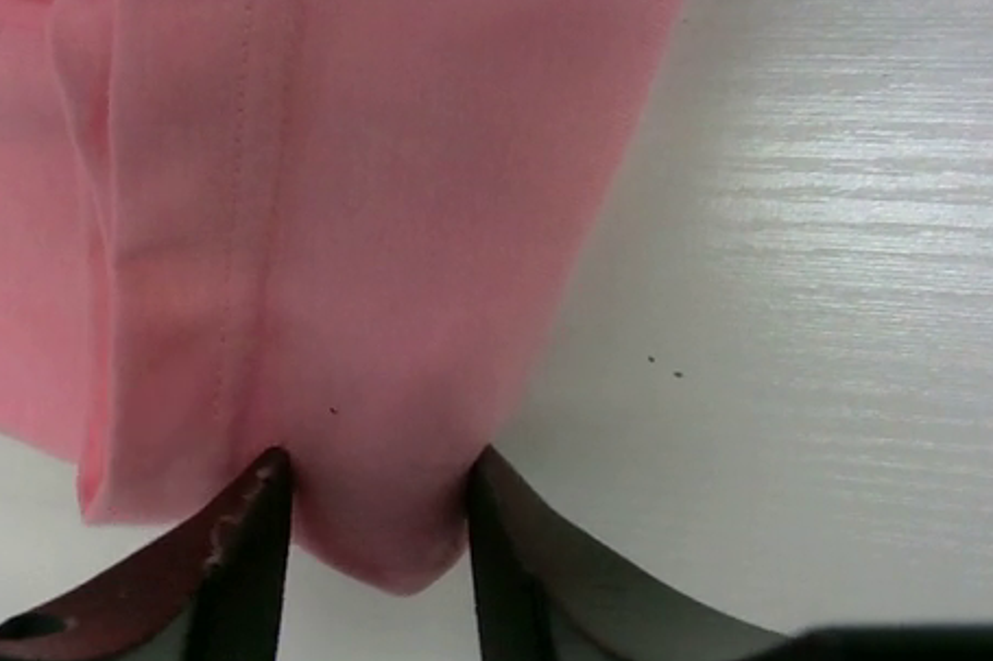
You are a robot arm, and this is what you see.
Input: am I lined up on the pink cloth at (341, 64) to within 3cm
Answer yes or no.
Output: No
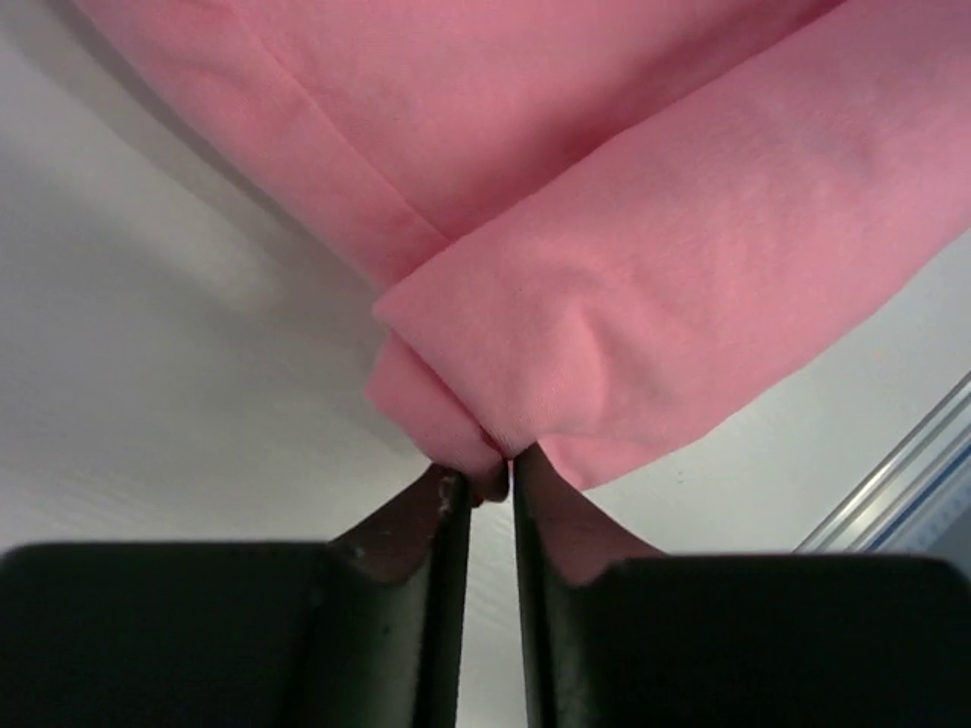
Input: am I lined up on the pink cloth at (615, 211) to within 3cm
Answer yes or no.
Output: No
